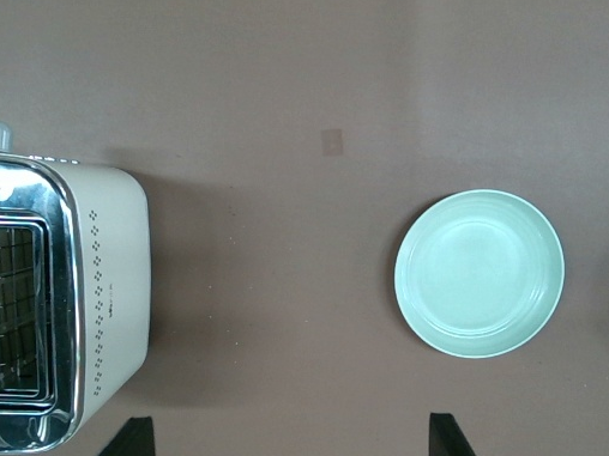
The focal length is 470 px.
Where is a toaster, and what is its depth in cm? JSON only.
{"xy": [104, 280], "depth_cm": 41.3}
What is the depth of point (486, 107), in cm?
53.6
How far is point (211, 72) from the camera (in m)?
0.524
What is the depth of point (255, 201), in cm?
54.4
